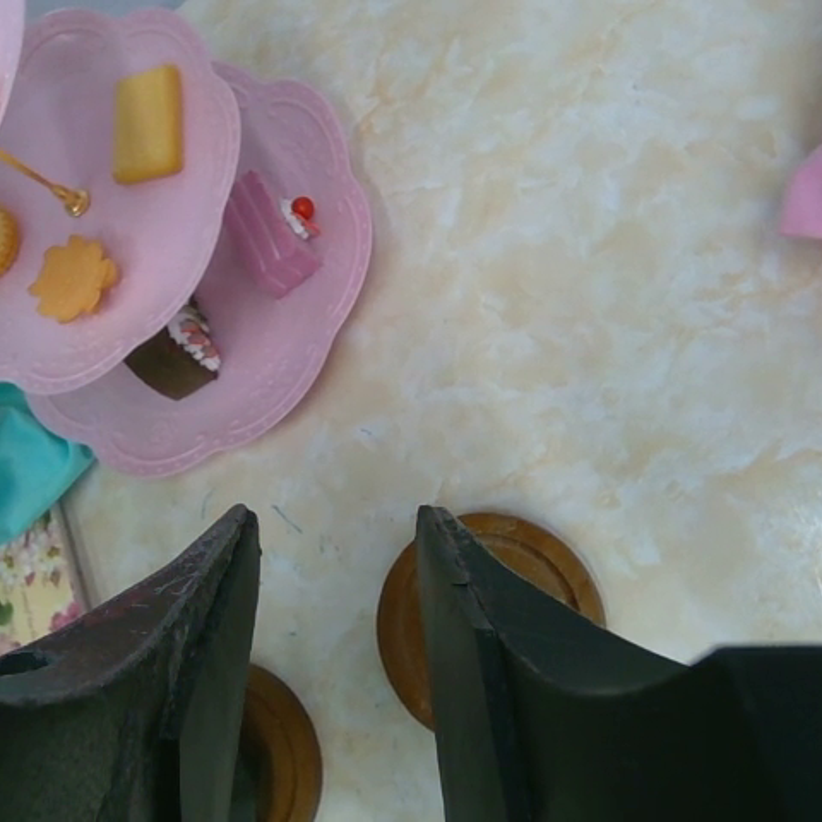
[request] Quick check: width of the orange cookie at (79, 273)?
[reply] 4.2 centimeters.
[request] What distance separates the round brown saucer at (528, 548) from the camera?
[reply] 34.6 centimeters.
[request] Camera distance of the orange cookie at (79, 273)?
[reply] 34.9 centimeters.
